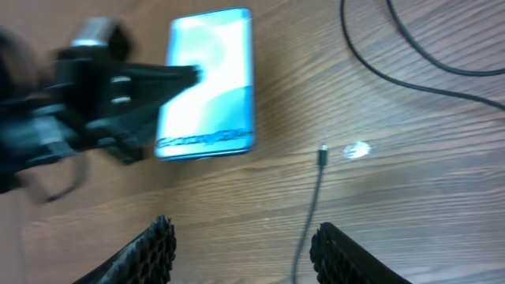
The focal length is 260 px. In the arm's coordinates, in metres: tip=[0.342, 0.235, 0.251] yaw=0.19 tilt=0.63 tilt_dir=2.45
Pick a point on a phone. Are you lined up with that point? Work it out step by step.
Phone: at (206, 121)
Where the gripper would land if lowered vertically: (335, 176)
Offset right in the picture ≈ -0.081 m
Offset up in the picture ≈ 0.055 m
Picture right, in the arm's axes = (cos(yaw), sin(yaw)) = (cos(0.19), sin(0.19)) = (0.982, 0.189)
Picture up, in the arm's axes = (-sin(yaw), cos(yaw)) = (-0.189, 0.982)
Move = offset right × picture right + offset up × picture up = -0.081 × (0.982, 0.189) + 0.055 × (-0.189, 0.982) = (-0.090, 0.039) m
New position = tip + move = (0.342, 0.235) + (-0.090, 0.039) = (0.252, 0.274) m
Length of the move = √((-0.090)² + 0.039²) = 0.098 m
Lined up (within 0.02 m)? 0.098 ≥ 0.02, so no
